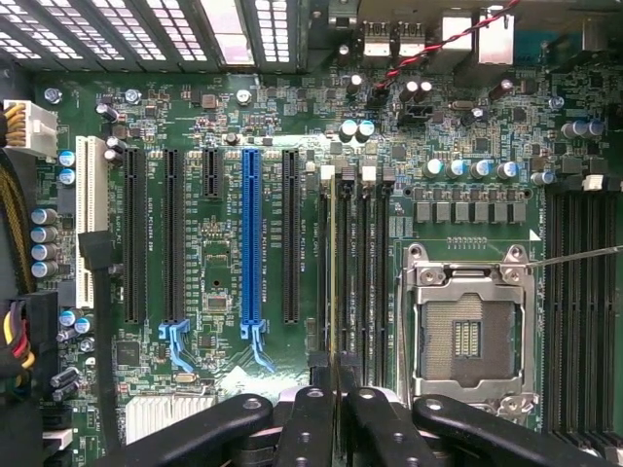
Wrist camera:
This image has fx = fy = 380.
<question>Can you tell how far the board at 224,126 is from the camera? Tell me briefly.</question>
<answer>Looks like 20.4 centimetres.</answer>
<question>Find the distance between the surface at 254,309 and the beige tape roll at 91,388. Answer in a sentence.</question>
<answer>I can't find the beige tape roll in this picture.</answer>
<question>Give the pixel coordinates of a socket.</question>
<answer>467,336</answer>
<question>the depth at the surface at 69,281? Answer in a sentence.</question>
<answer>Its depth is about 20.0 centimetres.</answer>
